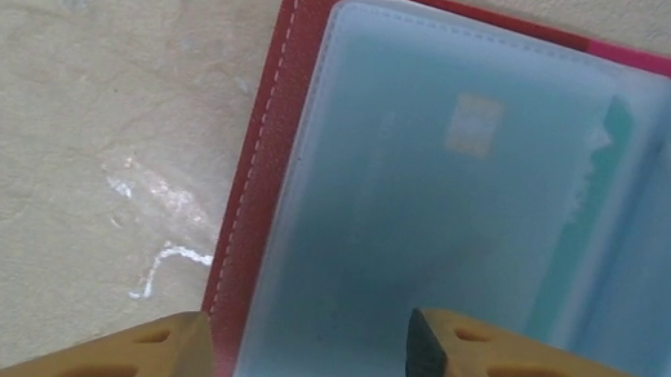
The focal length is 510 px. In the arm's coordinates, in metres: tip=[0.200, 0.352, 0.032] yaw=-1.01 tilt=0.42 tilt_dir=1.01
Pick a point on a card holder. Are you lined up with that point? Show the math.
Card holder: at (267, 168)
Spot straight below the gripper: (327, 302)
Error right in the image ≈ -0.013 m
Error up in the image ≈ 0.028 m
Image right, in the arm's axes = (cos(yaw), sin(yaw)) = (cos(-1.01), sin(-1.01)) = (0.532, -0.847)
Image up, in the arm's axes = (-sin(yaw), cos(yaw)) = (0.847, 0.532)
Move = error right * image right + error up * image up = -0.013 * (0.532, -0.847) + 0.028 * (0.847, 0.532) = (0.017, 0.026) m
New position = tip + move = (0.200, 0.352) + (0.017, 0.026) = (0.217, 0.378) m
Length of the move = sqrt(0.017^2 + 0.026^2) = 0.031 m
Lined up (within 0.02 m)? 0.031 >= 0.02, so no
